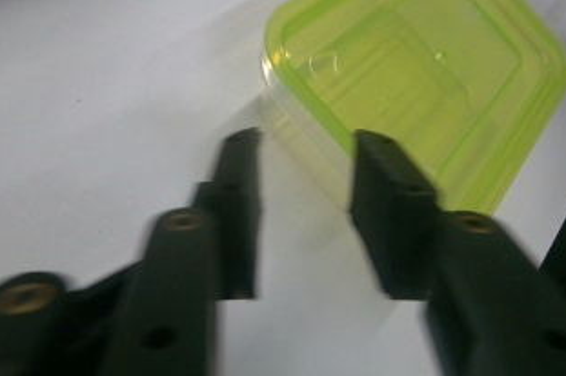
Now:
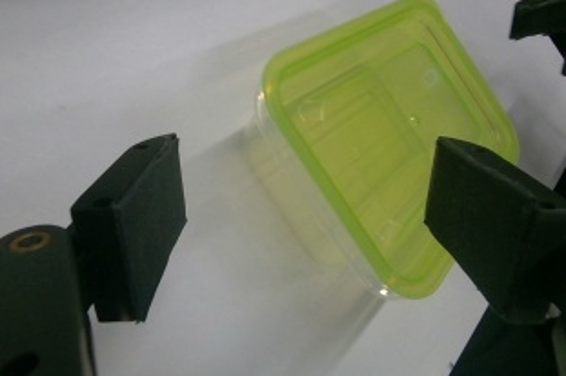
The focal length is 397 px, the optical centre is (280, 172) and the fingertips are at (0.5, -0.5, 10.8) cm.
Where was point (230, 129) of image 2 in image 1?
[247, 97]
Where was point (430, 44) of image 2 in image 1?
out of view
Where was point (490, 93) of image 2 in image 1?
[530, 12]
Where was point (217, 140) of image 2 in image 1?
[236, 110]
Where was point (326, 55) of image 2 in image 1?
[333, 3]
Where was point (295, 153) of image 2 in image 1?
[313, 116]
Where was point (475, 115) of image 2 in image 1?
[515, 40]
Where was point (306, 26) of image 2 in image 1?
out of view
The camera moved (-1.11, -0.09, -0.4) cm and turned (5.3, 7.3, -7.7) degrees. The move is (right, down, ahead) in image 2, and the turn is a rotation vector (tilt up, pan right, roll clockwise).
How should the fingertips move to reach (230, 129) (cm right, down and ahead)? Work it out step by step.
Match in image 1: (247, 97)
Lens distortion: small
With the camera's turn undone = (247, 97) rotated by (-5.3, -7.3, 7.7) degrees = (204, 126)
Parallax in x = 204 - 230 = -26 px
Pixels from centre = 204 - 280 = -76 px
Depth = (focal length * move right - pixels from centre * move ahead) / parallax = (397 * (-1.11) - (-76) * (-0.4)) / (-26) = (-440.67 - 30.4) / (-26) = -471.07 / (-26) = 18.1 cm
Right of the camera = (x - centre x) * depth / focal length = (230 - 280) * 18.1 / 397 = -2.3 cm
Down from the camera = (y - centre y) * depth / focal length = (129 - 172) * 18.1 / 397 = -2.0 cm
From the fingertips = (right, down, depth) - fingertips = (-2.3, -2.0, 18.1) - (0.5, -0.5, 10.8) = (-2.8, -1.5, 7.3) cm
Is that point where the fingertips would close? no
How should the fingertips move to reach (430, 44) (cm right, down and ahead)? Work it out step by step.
Match in image 1: out of view, so can't triangulate
Depth by eye ~ 22.7 cm
Right of the camera = (x - centre x) * depth / focal length = (430 - 280) * 22.7 / 397 = 8.6 cm
Down from the camera = (y - centre y) * depth / focal length = (44 - 172) * 22.7 / 397 = -7.3 cm
From the fingertips = (right, down, depth) - fingertips = (8.6, -7.3, 22.7) - (0.5, -0.5, 10.8) = (8.1, -6.8, 11.9) cm
Is that point where the fingertips would close? no
